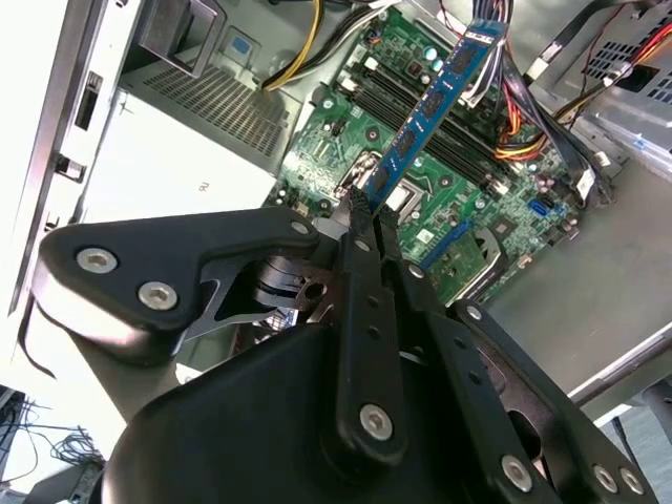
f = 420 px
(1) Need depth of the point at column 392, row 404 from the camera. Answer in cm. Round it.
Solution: roughly 7 cm
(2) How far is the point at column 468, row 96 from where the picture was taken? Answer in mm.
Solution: roughly 286 mm
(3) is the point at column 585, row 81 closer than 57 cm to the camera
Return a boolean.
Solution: true
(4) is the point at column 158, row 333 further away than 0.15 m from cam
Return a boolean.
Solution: false
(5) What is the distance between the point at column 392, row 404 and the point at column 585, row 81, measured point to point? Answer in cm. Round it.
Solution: roughly 30 cm
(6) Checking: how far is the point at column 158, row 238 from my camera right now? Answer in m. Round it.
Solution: roughly 0.08 m
